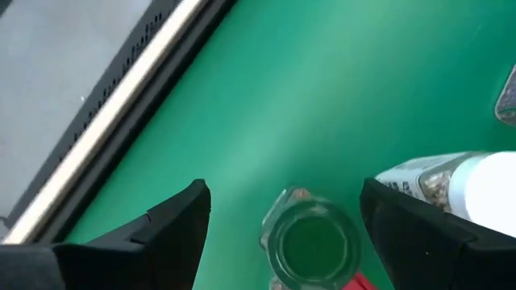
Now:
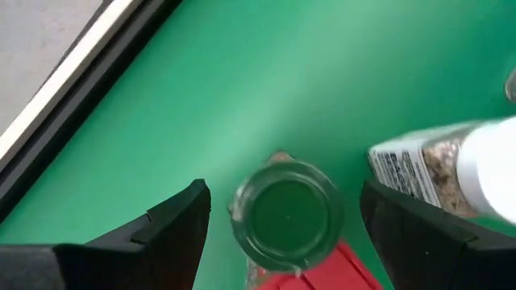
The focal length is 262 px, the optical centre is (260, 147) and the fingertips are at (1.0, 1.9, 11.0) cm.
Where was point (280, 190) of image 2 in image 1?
[305, 225]
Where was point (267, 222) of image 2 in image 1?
[296, 252]
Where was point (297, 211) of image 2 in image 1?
[321, 242]
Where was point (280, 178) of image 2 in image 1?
[305, 215]
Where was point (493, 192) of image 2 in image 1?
[480, 219]
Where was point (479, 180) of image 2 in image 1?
[466, 208]
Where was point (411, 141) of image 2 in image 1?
[410, 171]
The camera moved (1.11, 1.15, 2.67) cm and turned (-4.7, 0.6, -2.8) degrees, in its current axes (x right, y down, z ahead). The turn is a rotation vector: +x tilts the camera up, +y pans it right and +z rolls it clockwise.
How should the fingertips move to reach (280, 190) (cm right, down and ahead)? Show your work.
In image 1: (305, 225)
Lens distortion: small
With the camera's turn undone = (305, 225) rotated by (4.7, -0.6, 2.8) degrees = (298, 204)
Shift in x = 298 - 280 = 18 px
Pixels from centre = 298 - 260 = 38 px
Depth = (focal length * move right - pixels from centre * move ahead) / shift = (262 * 1.11 - 38 * 2.67) / 18 = (290.82 - 101.46) / 18 = 189.36 / 18 = 10.5 cm
Right of the camera = (x - centre x) * depth / focal length = (280 - 260) * 10.5 / 262 = 0.8 cm
Down from the camera = (y - centre y) * depth / focal length = (190 - 147) * 10.5 / 262 = 1.7 cm
From the fingertips = (right, down, depth) - fingertips = (0.8, 1.7, 10.5) - (1.0, 1.9, 11.0) = (-0.2, -0.2, -0.5) cm
Is that point where the fingertips would close? yes
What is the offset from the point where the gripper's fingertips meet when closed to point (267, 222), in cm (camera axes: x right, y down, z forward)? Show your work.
In image 1: (296, 252)
Lens distortion: small
With the camera's turn undone = (296, 252) rotated by (4.7, -0.6, 2.8) degrees = (288, 229)
Shift in x = 288 - 267 = 21 px
Pixels from centre = 288 - 260 = 28 px
Depth = (focal length * move right - pixels from centre * move ahead) / shift = (262 * 1.11 - 28 * 2.67) / 21 = (290.82 - 74.76) / 21 = 216.06 / 21 = 10.3 cm
Right of the camera = (x - centre x) * depth / focal length = (267 - 260) * 10.3 / 262 = 0.3 cm
Down from the camera = (y - centre y) * depth / focal length = (222 - 147) * 10.3 / 262 = 2.9 cm
From the fingertips = (right, down, depth) - fingertips = (0.3, 2.9, 10.3) - (1.0, 1.9, 11.0) = (-0.7, 1.0, -0.7) cm
Is that point where the fingertips would close? yes
